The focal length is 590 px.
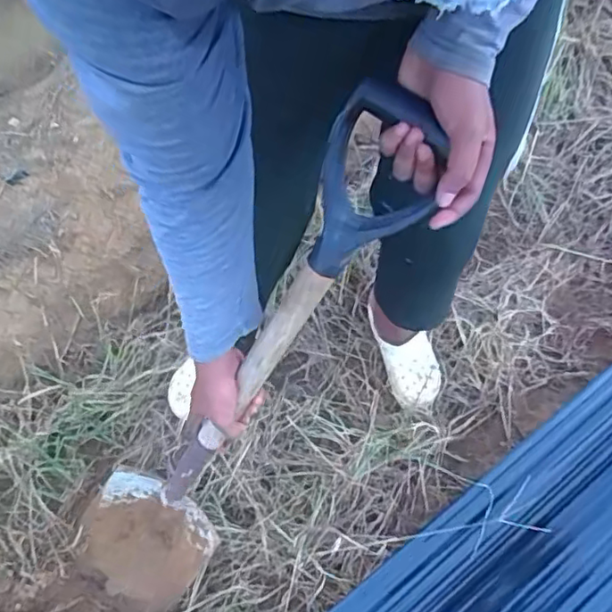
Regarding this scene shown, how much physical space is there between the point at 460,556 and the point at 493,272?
2.163 ft

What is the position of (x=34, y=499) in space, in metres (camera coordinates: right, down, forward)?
(-0.534, 0.380, 1.107)

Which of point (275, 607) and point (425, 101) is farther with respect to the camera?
point (275, 607)

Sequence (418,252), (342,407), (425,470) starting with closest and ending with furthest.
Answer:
(418,252) < (425,470) < (342,407)

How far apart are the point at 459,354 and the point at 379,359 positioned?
0.543 ft

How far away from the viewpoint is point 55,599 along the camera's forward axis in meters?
1.023

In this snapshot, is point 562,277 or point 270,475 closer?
point 270,475

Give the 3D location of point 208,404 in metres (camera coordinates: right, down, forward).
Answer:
(-0.119, 0.120, 0.702)

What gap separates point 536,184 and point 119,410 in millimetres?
1088

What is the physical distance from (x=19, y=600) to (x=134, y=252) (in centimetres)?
72.7

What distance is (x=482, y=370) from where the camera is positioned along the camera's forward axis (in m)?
1.178

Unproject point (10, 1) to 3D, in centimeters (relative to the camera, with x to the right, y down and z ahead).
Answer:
(-90.6, -92.7, 184.2)

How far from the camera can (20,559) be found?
1.072 metres

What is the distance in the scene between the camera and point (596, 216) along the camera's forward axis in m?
1.379

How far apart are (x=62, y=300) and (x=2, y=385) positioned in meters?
0.214

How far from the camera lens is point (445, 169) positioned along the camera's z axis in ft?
1.668

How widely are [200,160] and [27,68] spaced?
1.535 m

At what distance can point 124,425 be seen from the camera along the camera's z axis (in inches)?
46.91

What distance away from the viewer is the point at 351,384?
4.051ft

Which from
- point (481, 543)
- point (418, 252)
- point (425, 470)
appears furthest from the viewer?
point (425, 470)

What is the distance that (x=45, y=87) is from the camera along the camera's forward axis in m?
1.476

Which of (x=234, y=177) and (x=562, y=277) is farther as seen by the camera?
(x=562, y=277)

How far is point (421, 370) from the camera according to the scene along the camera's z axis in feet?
4.078
